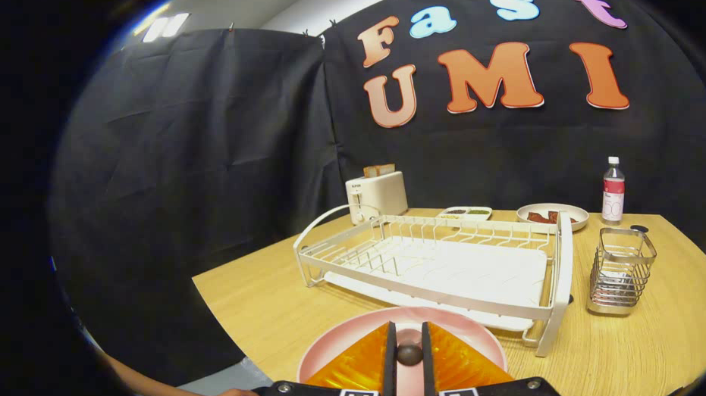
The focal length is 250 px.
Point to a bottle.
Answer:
(613, 191)

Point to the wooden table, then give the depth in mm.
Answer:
(270,304), 349 mm

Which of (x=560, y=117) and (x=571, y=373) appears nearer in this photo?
(x=571, y=373)

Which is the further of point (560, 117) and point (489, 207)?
point (489, 207)

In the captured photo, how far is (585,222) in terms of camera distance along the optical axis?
1.201 ft

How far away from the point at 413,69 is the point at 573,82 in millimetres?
597

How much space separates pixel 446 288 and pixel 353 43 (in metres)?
1.314

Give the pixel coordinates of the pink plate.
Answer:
(406, 317)

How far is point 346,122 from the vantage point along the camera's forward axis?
1155 mm

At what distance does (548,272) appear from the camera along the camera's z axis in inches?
10.45

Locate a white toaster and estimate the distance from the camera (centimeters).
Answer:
[376,196], 69.1 centimeters

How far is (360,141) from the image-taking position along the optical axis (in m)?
1.110

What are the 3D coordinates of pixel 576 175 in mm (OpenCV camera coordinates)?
(630, -101, 500)

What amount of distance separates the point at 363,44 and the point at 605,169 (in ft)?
3.870

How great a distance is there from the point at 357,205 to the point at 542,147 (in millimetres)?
592

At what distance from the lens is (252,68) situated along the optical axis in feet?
3.218

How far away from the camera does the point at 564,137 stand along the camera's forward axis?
1.671 feet

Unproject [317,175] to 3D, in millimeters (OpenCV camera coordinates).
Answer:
(-168, -122, 1149)

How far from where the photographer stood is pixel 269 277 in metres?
0.464

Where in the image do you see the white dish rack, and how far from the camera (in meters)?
(429, 297), 0.215 meters

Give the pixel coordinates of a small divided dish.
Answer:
(465, 212)

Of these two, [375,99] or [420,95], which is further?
[375,99]

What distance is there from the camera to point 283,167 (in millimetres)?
1089
